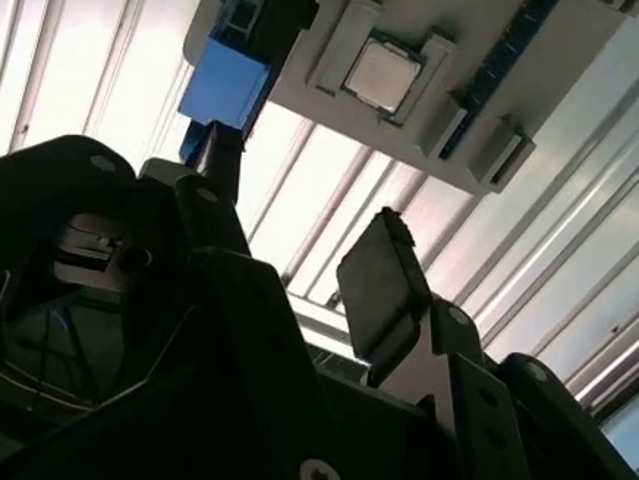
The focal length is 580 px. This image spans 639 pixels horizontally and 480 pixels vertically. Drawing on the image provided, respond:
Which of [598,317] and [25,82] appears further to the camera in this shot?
[598,317]

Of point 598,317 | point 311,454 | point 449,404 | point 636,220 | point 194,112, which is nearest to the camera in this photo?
point 311,454

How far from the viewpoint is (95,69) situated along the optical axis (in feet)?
1.089

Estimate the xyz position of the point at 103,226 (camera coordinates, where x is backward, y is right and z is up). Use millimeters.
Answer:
(-94, -36, 2)

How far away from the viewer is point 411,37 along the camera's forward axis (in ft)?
1.059

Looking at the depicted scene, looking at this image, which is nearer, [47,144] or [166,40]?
[47,144]

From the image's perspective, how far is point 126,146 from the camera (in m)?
0.358

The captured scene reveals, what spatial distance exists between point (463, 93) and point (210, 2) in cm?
15.1

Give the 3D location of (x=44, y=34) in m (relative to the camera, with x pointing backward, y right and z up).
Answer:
(-0.320, -0.158, 0.119)

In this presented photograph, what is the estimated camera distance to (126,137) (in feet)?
1.166

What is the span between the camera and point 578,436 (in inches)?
4.14

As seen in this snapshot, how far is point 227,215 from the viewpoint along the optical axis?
0.108 metres

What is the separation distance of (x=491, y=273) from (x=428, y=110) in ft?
0.454

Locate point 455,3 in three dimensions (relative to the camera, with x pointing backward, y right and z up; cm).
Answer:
(-31.5, 7.2, 12.6)

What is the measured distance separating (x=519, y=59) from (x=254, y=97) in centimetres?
18.2

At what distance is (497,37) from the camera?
32.7cm

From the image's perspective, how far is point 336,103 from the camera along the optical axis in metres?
0.339

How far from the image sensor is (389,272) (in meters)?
0.135

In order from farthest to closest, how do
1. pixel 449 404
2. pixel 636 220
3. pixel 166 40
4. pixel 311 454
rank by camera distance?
pixel 636 220 → pixel 166 40 → pixel 449 404 → pixel 311 454

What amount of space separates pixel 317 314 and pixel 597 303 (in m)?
0.202

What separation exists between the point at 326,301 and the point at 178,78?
0.190 metres

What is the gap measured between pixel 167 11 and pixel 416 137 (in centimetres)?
16.1

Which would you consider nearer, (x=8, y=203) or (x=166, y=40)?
(x=8, y=203)
